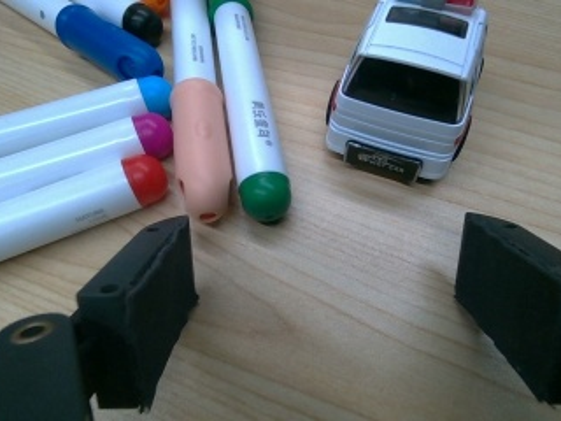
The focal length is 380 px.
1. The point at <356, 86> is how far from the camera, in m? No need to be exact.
Approximately 0.11 m.
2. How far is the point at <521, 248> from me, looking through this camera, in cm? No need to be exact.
Roughly 7 cm from the viewpoint.
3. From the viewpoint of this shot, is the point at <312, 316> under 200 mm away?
yes
